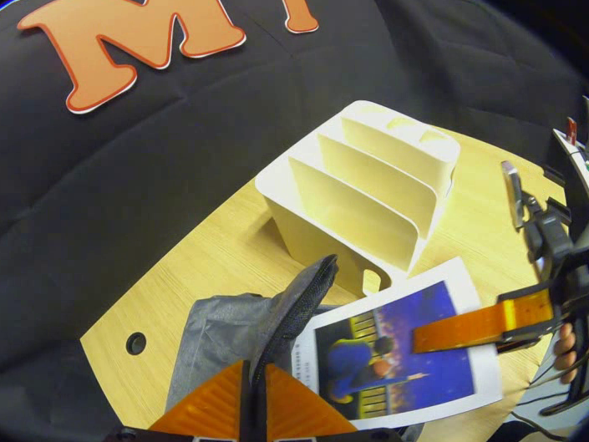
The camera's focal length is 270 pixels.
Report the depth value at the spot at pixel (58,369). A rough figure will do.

The distance between the lens and the spot at pixel (58,369) is 38 centimeters.

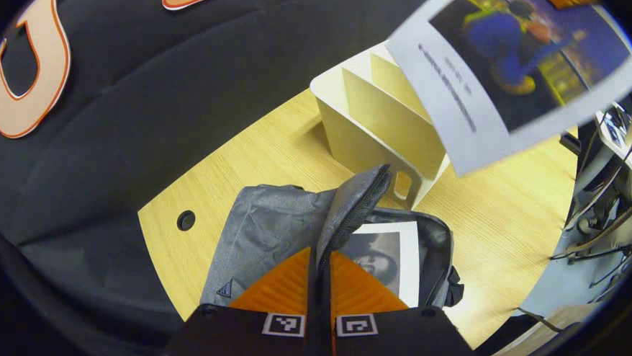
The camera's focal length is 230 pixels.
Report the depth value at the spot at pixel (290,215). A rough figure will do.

The distance between the lens and the spot at pixel (290,215) is 41 centimeters.

